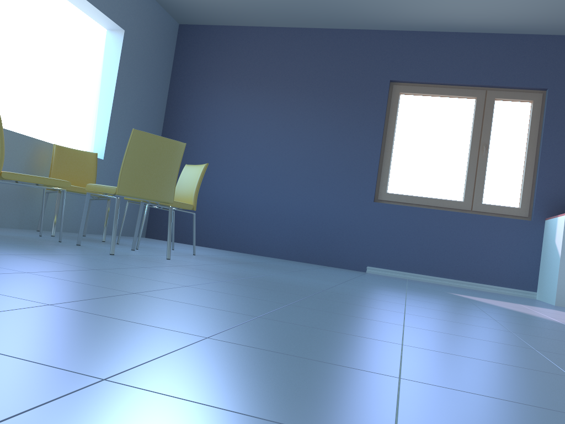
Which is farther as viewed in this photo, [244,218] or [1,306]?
[244,218]

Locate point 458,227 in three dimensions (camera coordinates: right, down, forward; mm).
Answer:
(1695, 152, 4719)

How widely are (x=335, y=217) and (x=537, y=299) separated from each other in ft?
6.57

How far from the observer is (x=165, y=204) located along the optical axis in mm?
3477

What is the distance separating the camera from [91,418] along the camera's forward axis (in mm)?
537

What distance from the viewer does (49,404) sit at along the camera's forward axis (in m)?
0.56

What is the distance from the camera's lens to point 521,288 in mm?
4532

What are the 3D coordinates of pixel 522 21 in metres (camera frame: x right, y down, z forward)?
(2.20, -1.75, 4.48)

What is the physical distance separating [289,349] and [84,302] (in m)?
0.54

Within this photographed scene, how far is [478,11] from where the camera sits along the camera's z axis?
14.5ft

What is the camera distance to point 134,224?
5.31 metres

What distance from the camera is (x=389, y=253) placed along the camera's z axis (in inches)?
191

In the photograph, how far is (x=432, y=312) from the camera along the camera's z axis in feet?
6.94

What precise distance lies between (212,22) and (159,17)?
1.92 feet

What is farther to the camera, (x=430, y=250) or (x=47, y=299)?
(x=430, y=250)

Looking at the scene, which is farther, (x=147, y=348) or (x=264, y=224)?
(x=264, y=224)

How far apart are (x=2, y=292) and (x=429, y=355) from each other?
1031 mm

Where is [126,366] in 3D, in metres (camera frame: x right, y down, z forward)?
(-0.24, 0.23, 0.74)

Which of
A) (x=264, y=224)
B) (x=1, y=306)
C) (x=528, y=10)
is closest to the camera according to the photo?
(x=1, y=306)

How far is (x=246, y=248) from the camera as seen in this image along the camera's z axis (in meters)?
5.24

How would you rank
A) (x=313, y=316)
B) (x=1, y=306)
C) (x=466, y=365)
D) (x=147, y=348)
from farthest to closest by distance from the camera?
(x=313, y=316)
(x=466, y=365)
(x=1, y=306)
(x=147, y=348)

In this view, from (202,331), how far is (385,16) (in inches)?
176

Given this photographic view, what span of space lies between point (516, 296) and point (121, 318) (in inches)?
165
